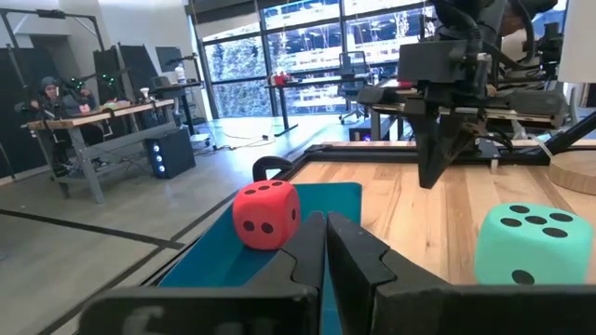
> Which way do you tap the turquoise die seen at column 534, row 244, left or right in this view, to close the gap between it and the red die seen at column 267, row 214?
Left.
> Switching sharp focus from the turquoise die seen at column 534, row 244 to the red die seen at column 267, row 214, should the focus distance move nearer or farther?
Farther.
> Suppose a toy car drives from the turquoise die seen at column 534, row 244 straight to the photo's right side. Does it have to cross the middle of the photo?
No.
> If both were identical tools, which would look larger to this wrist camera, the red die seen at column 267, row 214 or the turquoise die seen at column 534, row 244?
The turquoise die.
